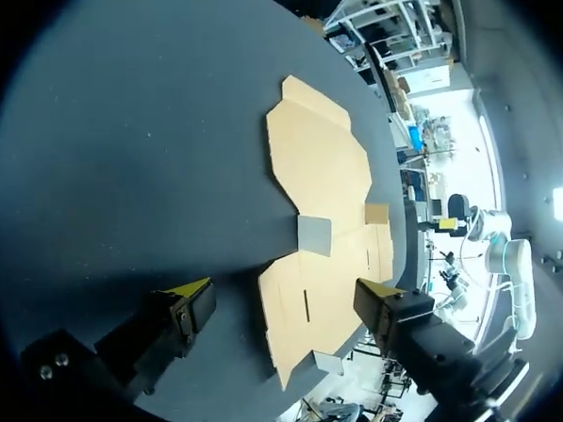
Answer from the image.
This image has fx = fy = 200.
Operator: I'd like the distance from the camera to the spot at (275, 207). I need it in m. Digits only.
Robot: 0.19
Operator: I'd like the distance from the camera to the spot at (368, 371). I need it in m. Digits only.
Robot: 2.38
Operator: I'd like the distance from the camera to the spot at (415, 193). I need it in m. Digits only.
Robot: 3.32
Operator: I'd like the distance from the camera to the spot at (401, 65). I need it in m. Digits only.
Robot: 2.31
Operator: I'd like the distance from the camera to the spot at (417, 90). I need it in m. Digits only.
Robot: 2.86
Operator: I'd like the distance from the camera to the spot at (224, 74). I need it in m. Digits only.
Robot: 0.16
Operator: Depth estimate for the spot at (346, 62), please. I need it in m. Digits only.
Robot: 0.43
